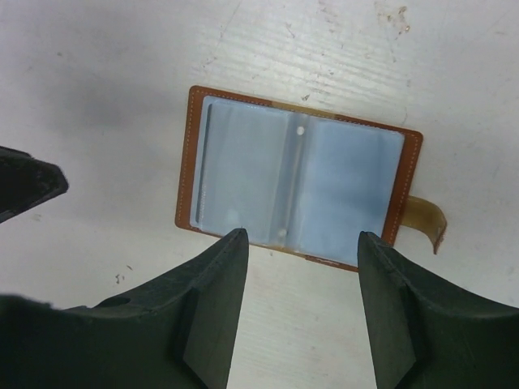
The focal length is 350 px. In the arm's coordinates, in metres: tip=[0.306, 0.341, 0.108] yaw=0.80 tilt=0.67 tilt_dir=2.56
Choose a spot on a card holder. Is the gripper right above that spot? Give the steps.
Card holder: at (298, 172)
Spot straight below the gripper: (323, 192)
Error right in the picture ≈ -0.017 m
Error up in the picture ≈ 0.013 m
Picture right, in the arm's axes = (cos(yaw), sin(yaw)) = (cos(0.80), sin(0.80)) = (0.697, 0.717)
Picture up, in the arm's axes = (-sin(yaw), cos(yaw)) = (-0.717, 0.697)
Move = error right * picture right + error up * picture up = -0.017 * (0.697, 0.717) + 0.013 * (-0.717, 0.697) = (-0.021, -0.003) m
Target = tip + move = (0.306, 0.341) + (-0.021, -0.003) = (0.285, 0.338) m
Length of the move = sqrt((-0.021)^2 + (-0.003)^2) = 0.021 m
Lined up (within 0.02 m)? 0.021 >= 0.02, so no
